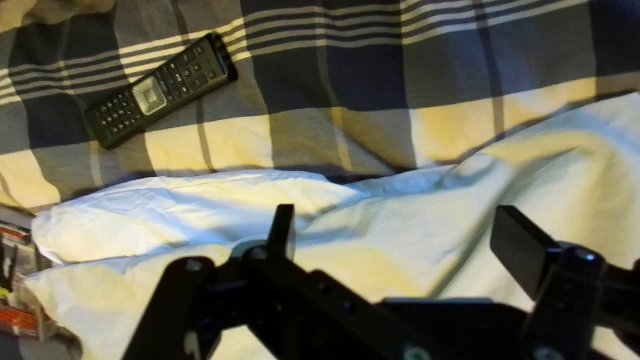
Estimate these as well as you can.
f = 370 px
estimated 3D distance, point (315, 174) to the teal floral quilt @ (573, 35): not in this picture
depth of point (535, 138): 31.6cm
estimated depth of point (289, 43): 35.3cm
the black remote depth estimate: 38.9cm
